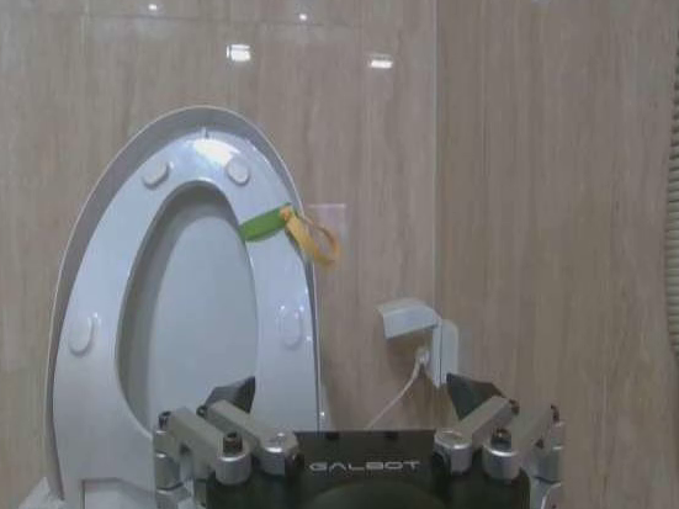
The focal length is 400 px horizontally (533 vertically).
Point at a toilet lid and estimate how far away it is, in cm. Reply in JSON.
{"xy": [174, 309], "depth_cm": 63.3}
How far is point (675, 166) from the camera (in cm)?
31.4
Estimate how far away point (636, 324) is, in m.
0.388
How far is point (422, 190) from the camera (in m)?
0.957
